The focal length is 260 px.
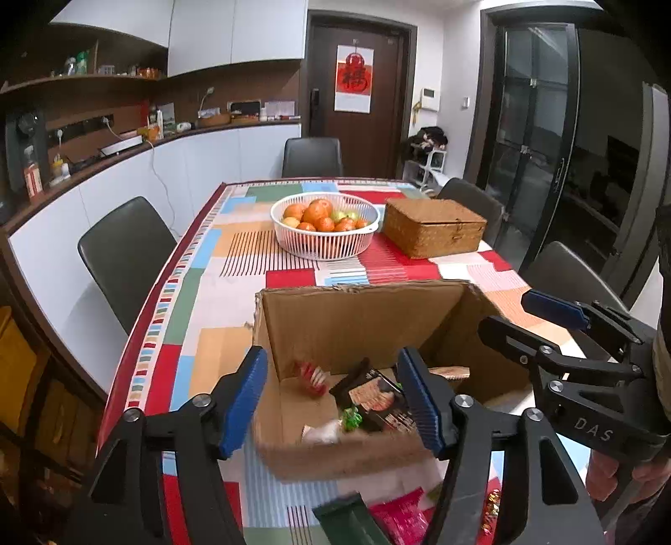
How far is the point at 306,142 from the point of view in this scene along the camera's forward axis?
150.6 cm

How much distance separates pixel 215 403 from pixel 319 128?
2.440m

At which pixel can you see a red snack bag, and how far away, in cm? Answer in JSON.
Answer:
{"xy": [312, 375], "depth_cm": 29.2}

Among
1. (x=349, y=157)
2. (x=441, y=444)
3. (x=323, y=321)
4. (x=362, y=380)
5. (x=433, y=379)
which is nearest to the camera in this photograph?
(x=441, y=444)

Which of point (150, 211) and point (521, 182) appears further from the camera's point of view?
point (521, 182)

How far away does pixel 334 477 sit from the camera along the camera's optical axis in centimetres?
21.1

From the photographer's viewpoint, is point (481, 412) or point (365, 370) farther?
point (365, 370)

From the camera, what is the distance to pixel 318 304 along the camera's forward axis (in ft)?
0.813

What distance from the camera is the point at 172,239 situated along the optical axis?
2.644ft

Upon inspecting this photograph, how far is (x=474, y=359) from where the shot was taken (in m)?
0.260

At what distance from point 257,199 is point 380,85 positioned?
1.949 m

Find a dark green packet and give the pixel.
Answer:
[347, 522]

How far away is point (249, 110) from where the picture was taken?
5.284ft

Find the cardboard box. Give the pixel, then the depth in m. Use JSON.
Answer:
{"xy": [364, 318], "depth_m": 0.269}

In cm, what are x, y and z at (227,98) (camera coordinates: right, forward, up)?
(-85.0, 154.3, 150.1)

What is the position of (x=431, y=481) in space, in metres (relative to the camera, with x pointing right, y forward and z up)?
(0.112, 0.215, -0.223)

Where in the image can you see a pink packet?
(400, 517)

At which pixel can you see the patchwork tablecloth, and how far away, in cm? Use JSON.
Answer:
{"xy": [210, 336], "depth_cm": 37.1}

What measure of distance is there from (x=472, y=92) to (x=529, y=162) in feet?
2.441

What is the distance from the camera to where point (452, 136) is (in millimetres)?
1766

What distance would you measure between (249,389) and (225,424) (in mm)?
24

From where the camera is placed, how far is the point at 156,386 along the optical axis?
0.284 meters
